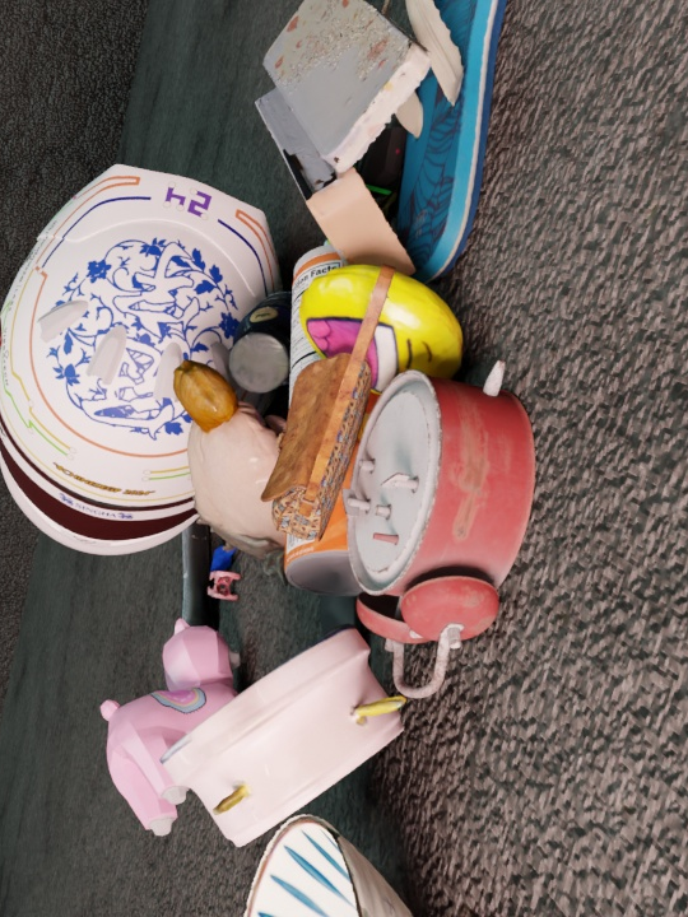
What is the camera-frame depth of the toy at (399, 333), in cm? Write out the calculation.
Edges: (311, 283), (457, 372)
Physical size across the view ≈ 9.1 cm
Size in the image = √((457 - 311)² + (372 - 283)²) = 171 px
Focal length ≈ 1170 px
Depth = focal length × physical size / size in the image = 1170 × 9.1 / 171 = 62.3 cm
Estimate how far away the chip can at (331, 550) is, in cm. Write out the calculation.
Edges: (317, 247), (322, 595)
Physical size across the view ≈ 20.9 cm
Size in the image = √((322 - 317)² + (595 - 247)²) = 348 px
Depth = focal length × physical size / size in the image = 1170 × 20.9 / 348 = 70.3 cm
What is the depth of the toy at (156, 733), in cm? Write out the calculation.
Edges: (218, 632), (133, 812)
Physical size across the view ≈ 14.5 cm
Size in the image = √((218 - 133)² + (812 - 632)²) = 199 px
Depth = focal length × physical size / size in the image = 1170 × 14.5 / 199 = 85.3 cm
